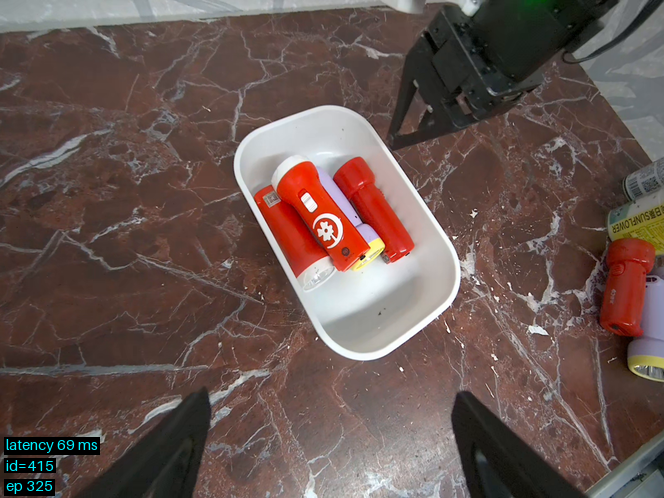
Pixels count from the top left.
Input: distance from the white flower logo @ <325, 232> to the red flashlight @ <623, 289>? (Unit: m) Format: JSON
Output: {"estimate_m": 0.39}
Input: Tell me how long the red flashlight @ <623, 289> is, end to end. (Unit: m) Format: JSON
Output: {"estimate_m": 0.13}
